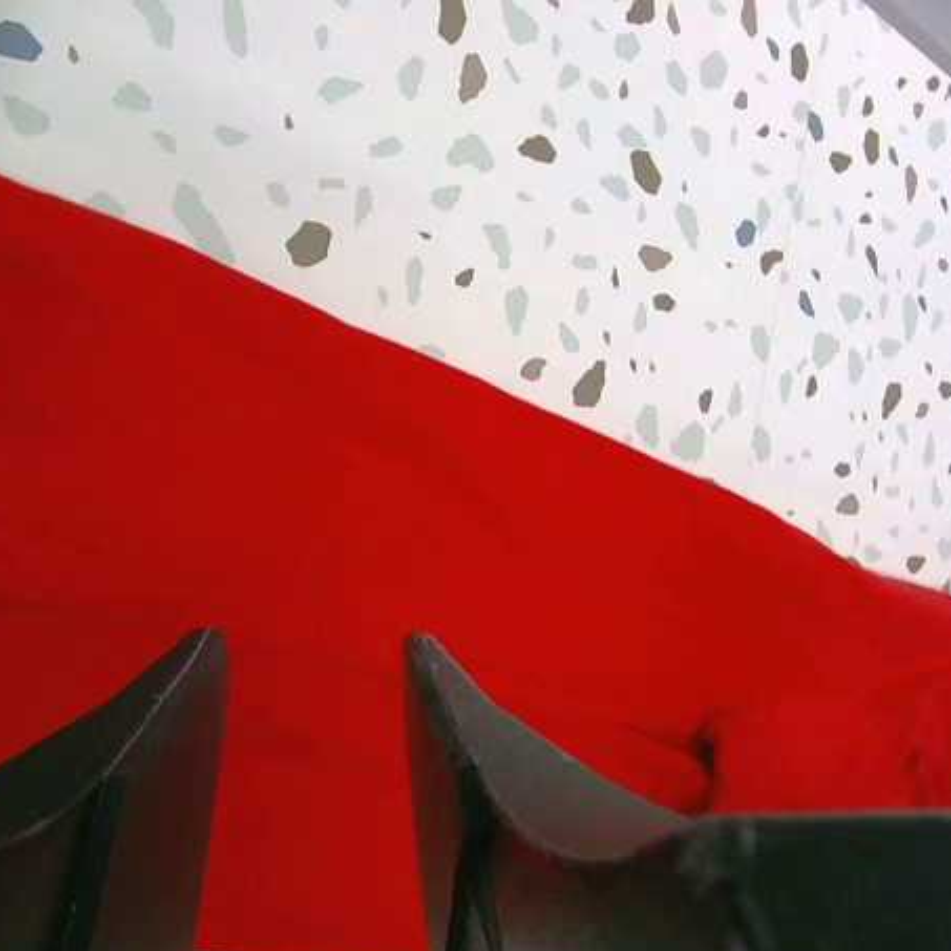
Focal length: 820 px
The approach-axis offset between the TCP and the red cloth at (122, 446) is 10.9 centimetres.
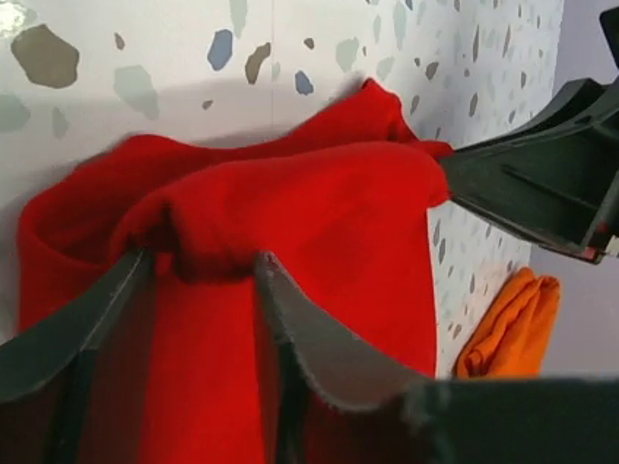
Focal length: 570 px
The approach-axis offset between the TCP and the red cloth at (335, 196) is 3.8 centimetres.
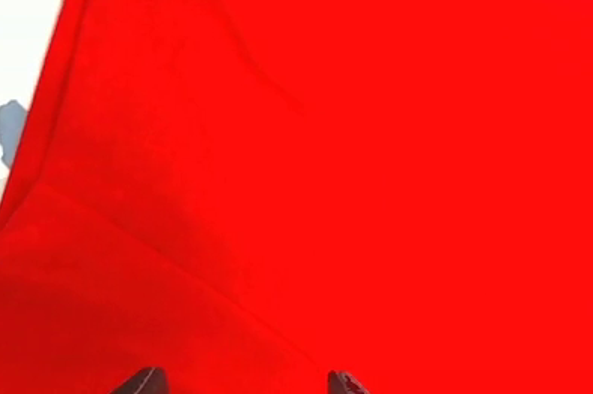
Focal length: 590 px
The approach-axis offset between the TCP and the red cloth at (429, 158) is 12.6 centimetres.
